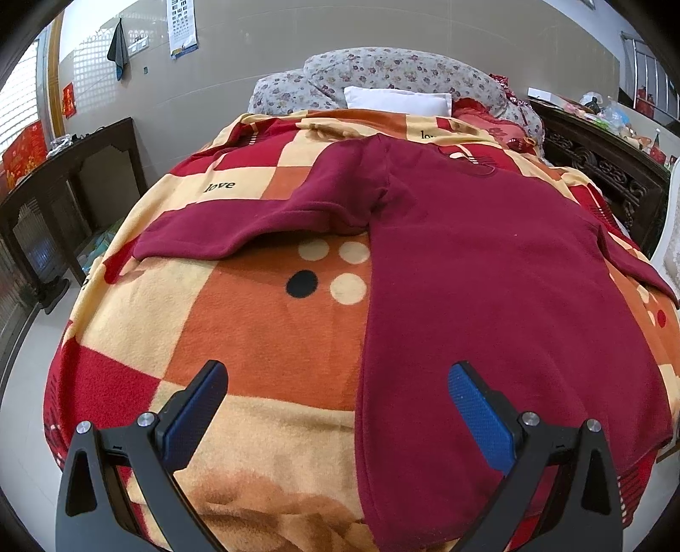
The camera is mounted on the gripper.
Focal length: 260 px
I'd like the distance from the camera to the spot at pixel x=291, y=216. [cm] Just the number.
21.2
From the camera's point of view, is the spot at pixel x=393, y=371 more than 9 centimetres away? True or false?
true
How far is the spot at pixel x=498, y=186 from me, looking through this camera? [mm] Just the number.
316
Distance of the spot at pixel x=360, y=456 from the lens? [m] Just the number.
0.119
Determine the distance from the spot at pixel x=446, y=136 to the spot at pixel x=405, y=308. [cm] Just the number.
53.8
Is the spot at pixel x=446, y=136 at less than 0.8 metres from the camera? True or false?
true
